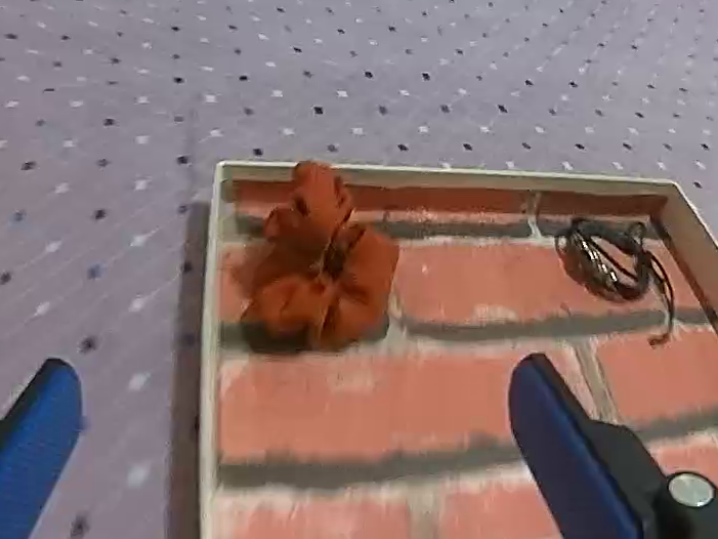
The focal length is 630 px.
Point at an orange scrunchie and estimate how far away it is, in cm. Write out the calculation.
Location: (321, 284)
Edge pixels: (270, 243), (393, 273)
Span in pixels = √((393 - 270)² + (273 - 243)²) = 127 px
Real span ≈ 6.5 cm
Distance = focal length · real span / span in pixels = 630 · 6.5 / 127 = 32.2 cm
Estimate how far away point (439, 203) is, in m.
0.40
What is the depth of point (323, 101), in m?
0.49
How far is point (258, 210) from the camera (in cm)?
38.2
